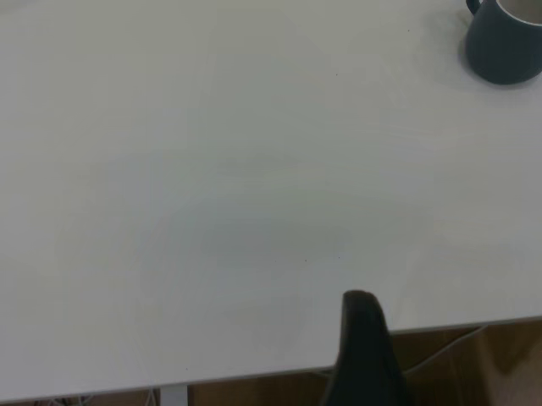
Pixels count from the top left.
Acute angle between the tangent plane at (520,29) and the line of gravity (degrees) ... 1 degree
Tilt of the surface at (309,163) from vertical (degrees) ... 90 degrees
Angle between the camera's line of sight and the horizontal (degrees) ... 63 degrees
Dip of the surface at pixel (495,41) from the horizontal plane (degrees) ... 87 degrees
